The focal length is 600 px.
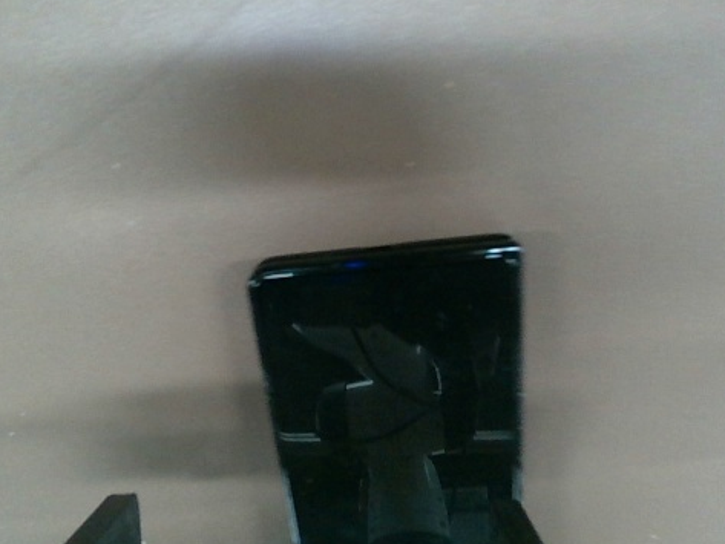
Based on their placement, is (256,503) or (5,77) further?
(256,503)

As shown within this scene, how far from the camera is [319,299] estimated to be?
153 mm

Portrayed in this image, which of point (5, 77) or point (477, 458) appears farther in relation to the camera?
point (477, 458)

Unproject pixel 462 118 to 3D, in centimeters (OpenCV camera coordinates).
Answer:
(2.4, -3.7, 14.7)

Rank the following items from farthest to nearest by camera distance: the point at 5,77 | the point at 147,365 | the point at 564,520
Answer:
the point at 564,520, the point at 147,365, the point at 5,77

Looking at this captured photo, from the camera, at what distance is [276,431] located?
166mm

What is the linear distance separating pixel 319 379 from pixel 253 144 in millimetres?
64

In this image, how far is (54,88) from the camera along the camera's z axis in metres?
0.142

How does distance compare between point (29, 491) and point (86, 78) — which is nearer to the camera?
point (86, 78)

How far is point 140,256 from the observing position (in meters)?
0.157

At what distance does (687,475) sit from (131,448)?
17.6 centimetres

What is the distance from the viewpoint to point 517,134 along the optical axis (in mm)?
149

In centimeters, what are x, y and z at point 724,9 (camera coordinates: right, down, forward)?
(8.4, -6.1, 14.0)

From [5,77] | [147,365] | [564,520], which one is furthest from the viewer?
[564,520]

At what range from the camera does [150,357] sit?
0.550 ft

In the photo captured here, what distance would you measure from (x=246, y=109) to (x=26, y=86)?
0.170ft

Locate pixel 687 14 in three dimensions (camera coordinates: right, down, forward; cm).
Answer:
(7.6, -6.0, 14.0)

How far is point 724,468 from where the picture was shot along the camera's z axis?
0.614 feet

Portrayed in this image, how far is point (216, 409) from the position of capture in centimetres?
17.4

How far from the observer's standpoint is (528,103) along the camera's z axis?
0.146 metres

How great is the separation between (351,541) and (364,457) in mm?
31

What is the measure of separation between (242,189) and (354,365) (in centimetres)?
5.5

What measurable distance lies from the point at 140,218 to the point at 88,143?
0.022 meters
